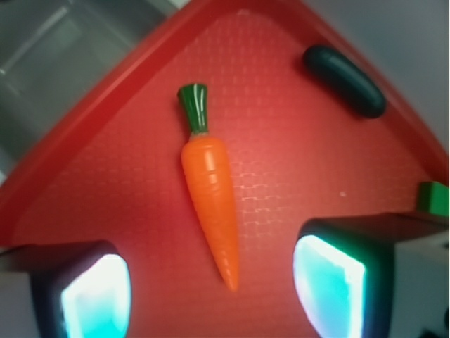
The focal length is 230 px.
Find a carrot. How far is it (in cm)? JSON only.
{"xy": [212, 204], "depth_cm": 13.1}
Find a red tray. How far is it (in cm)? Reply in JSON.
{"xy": [84, 105], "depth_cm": 13.0}
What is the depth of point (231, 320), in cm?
14.5
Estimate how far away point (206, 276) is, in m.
0.146
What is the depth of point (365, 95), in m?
0.151
